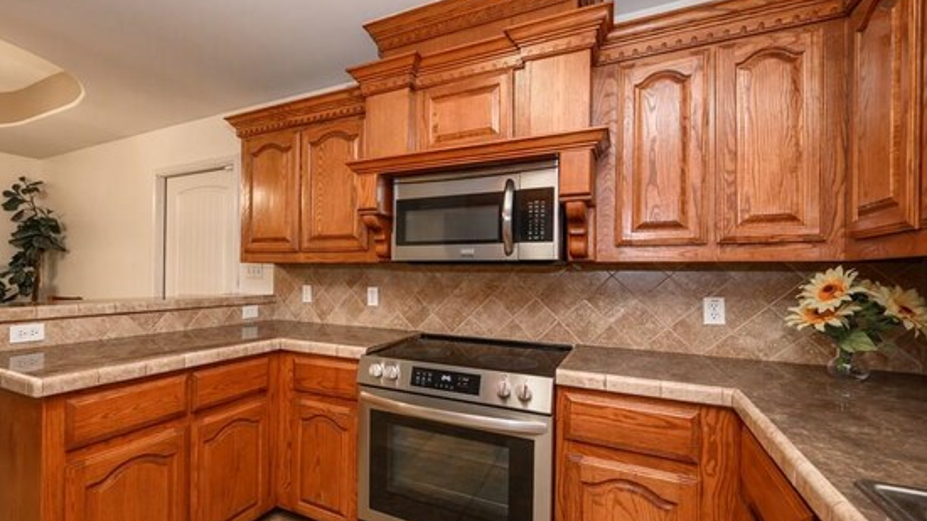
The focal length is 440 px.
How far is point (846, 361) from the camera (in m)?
1.50
